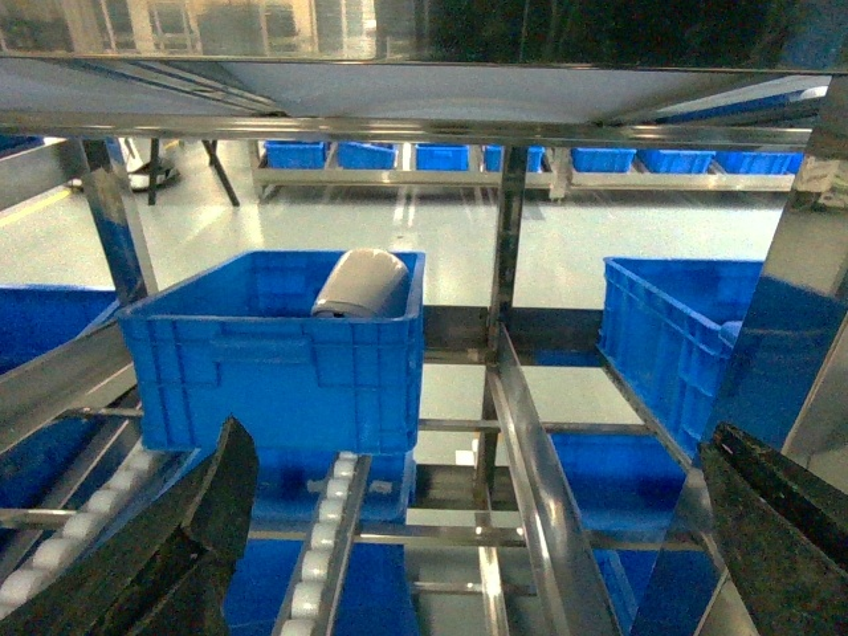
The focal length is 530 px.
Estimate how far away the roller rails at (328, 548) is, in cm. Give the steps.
Real size ≈ 4.1 cm
Edges: (307, 541), (348, 555)
Size in the image = √((348 - 307)² + (555 - 541)²) = 43 px
Depth = focal length · real size / size in the image = 530 · 4.1 / 43 = 50.5 cm
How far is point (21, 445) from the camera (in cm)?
75.1
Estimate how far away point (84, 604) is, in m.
0.064
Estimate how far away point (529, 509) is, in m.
0.541
